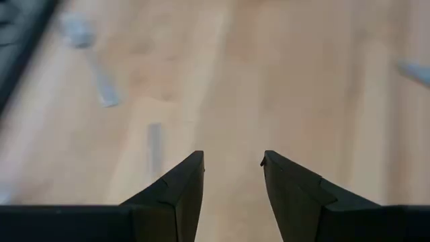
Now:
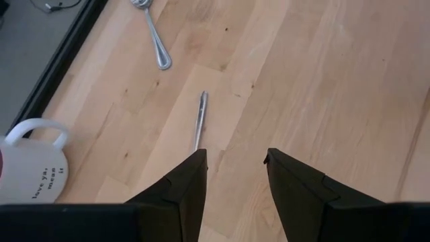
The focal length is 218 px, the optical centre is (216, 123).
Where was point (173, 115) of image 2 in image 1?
[125, 152]
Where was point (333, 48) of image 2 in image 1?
[268, 67]
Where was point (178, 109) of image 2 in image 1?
[130, 144]
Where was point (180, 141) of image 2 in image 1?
[136, 177]
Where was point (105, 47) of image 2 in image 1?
[46, 90]
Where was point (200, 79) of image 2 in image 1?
[149, 111]
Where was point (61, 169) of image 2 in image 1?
hidden
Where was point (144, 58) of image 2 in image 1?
[90, 97]
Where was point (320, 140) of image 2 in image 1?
hidden
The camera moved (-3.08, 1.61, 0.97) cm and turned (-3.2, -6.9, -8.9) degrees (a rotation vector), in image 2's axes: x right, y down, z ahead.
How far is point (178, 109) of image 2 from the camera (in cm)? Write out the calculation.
In image 1: (130, 144)
Lens distortion: small
With the camera's turn undone = (130, 144) rotated by (3.2, 6.9, 8.9) degrees = (158, 120)
Parallax in x = 158 − 178 = -20 px
Pixels from centre = 158 − 216 = -58 px
Depth = (focal length × move right − pixels from centre × move ahead) / parallax = (218 × (-3.08) − (-58) × 0.97) / (-20) = (-671.44 − (-56.26)) / (-20) = -615.18 / (-20) = 30.8 cm
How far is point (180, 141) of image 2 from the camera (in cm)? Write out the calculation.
In image 1: (136, 177)
Lens distortion: small
With the camera's turn undone = (136, 177) rotated by (3.2, 6.9, 8.9) degrees = (159, 152)
Parallax in x = 159 − 180 = -21 px
Pixels from centre = 159 − 216 = -57 px
Depth = (focal length × move right − pixels from centre × move ahead) / parallax = (218 × (-3.08) − (-57) × 0.97) / (-21) = (-671.44 − (-55.29)) / (-21) = -616.15 / (-21) = 29.3 cm
